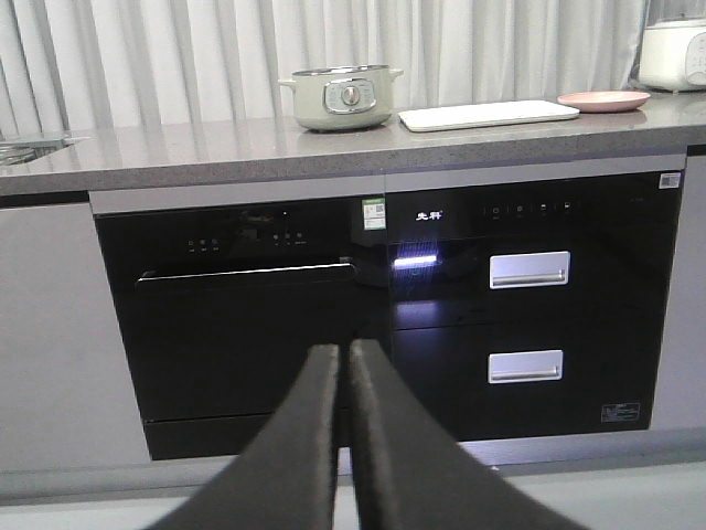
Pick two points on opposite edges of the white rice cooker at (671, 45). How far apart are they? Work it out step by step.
Actual size ≈ 17.4 cm
Edges: (671, 21), (671, 89)
Apparent size = 89 - 21 = 68 px
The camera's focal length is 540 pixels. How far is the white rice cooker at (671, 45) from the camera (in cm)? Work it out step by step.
Depth = focal length · actual size / apparent size = 540 · 17.4 / 68 = 138.2 cm
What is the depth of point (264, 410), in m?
1.266
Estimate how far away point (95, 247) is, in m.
1.116
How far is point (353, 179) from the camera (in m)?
1.082
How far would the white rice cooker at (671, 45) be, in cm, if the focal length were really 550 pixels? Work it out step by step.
Depth = focal length · actual size / apparent size = 550 · 17.4 / 68 = 140.7 cm
